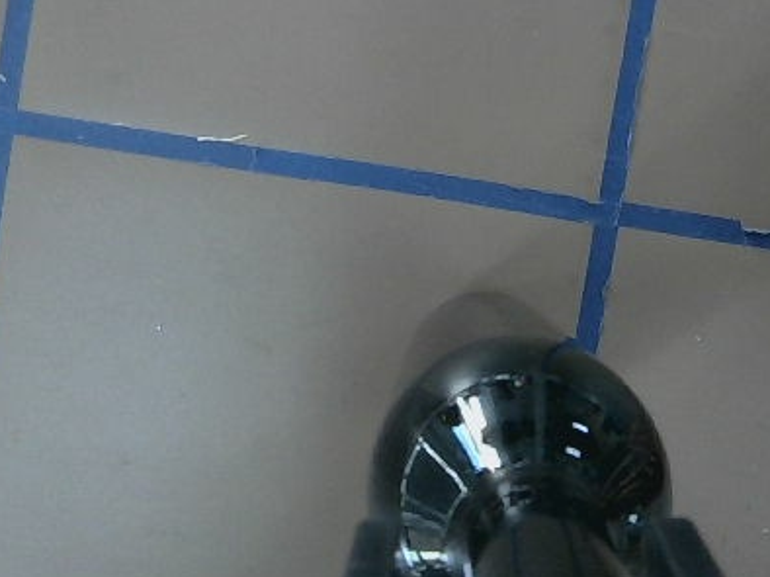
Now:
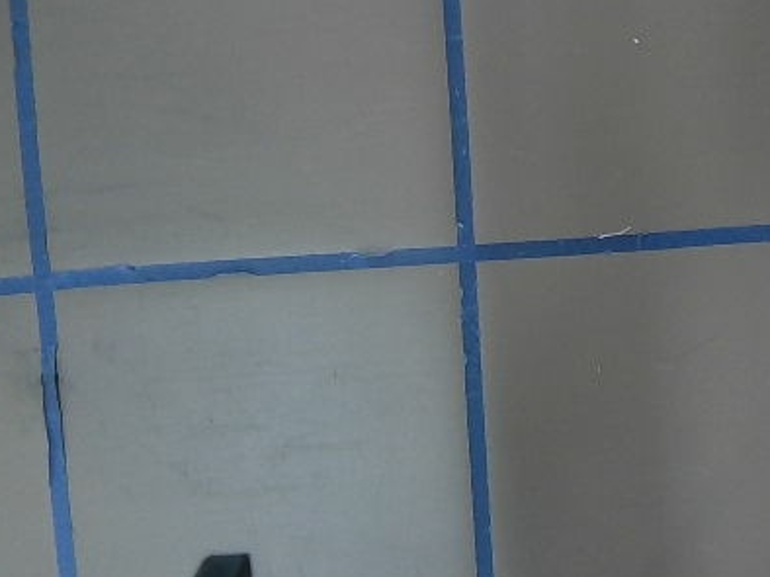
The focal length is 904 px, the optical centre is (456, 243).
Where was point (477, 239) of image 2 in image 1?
[22, 103]
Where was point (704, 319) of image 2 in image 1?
[325, 289]
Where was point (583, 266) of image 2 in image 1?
[167, 175]
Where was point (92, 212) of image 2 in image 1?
out of view
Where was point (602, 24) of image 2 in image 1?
out of view
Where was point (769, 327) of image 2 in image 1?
[414, 320]
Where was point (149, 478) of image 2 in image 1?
out of view
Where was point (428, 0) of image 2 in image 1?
out of view
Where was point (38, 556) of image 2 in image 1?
out of view
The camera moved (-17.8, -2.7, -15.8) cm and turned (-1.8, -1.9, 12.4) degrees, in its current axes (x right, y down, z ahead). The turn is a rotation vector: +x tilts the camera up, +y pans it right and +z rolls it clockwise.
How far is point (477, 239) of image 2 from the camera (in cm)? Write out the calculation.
In image 1: (22, 103)
Lens distortion: small
Corrected for the turn = (22, 103) rotated by (1.8, 1.9, -12.4) degrees = (34, 169)
Disparity in x = 34 - 477 = -443 px
Pixels from centre = 34 - 456 = -422 px
Depth = (focal length · move right - pixels from centre · move ahead) / disparity = (904 · (-17.8) - (-422) · (-15.8)) / (-443) = (-16091.2 - 6667.6) / (-443) = -22758.8 / (-443) = 51.4 cm
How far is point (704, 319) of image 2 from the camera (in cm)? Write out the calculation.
In image 1: (325, 289)
Lens distortion: small
Corrected for the turn = (325, 289) rotated by (1.8, 1.9, -12.4) degrees = (365, 284)
Disparity in x = 365 - 704 = -339 px
Pixels from centre = 365 - 456 = -91 px
Depth = (focal length · move right - pixels from centre · move ahead) / disparity = (904 · (-17.8) - (-91) · (-15.8)) / (-339) = (-16091.2 - 1437.8) / (-339) = -17529 / (-339) = 51.7 cm
